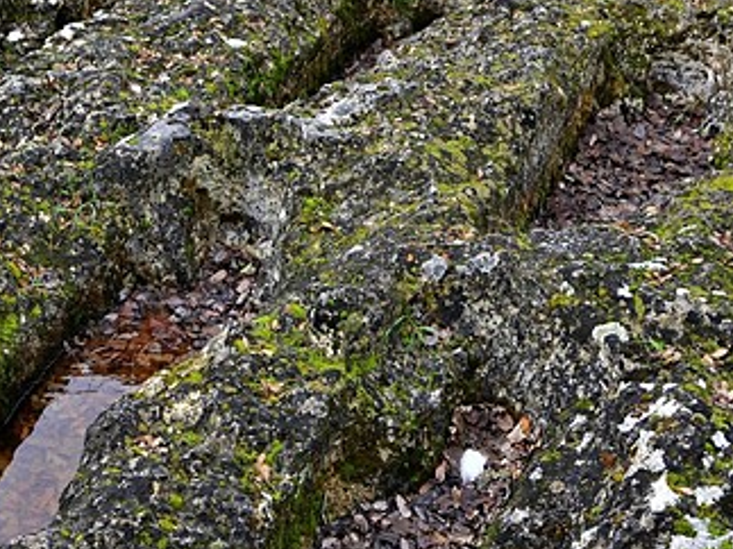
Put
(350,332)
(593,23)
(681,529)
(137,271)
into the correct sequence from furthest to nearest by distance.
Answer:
(593,23)
(137,271)
(350,332)
(681,529)

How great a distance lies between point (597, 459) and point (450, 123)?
267cm

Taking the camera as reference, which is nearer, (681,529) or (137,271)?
(681,529)

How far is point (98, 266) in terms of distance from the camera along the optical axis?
6203 mm

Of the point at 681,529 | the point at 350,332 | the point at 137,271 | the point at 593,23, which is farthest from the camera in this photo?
the point at 593,23

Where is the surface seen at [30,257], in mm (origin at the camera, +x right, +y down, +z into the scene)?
(-1927, -88, 5988)

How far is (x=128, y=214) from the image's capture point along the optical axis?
6.42 meters

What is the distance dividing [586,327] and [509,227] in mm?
1144

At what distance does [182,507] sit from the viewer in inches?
181

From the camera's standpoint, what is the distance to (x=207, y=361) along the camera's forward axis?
17.3ft

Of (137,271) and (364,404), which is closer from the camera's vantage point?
(364,404)

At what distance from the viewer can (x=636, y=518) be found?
4.56 metres

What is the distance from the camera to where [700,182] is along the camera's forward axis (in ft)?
22.1

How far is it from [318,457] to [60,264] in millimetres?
2082

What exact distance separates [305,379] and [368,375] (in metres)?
0.31

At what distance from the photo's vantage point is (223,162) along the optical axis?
674 centimetres

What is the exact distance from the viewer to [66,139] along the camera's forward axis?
6.75 m

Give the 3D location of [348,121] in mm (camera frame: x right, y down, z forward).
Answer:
(-124, -988, 6905)

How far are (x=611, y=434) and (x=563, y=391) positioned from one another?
1.37 ft

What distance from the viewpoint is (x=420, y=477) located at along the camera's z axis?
5243 mm

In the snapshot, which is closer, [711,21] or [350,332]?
[350,332]

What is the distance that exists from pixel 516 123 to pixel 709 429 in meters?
2.76

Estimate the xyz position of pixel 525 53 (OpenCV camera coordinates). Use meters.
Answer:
(1.08, -1.55, 7.59)
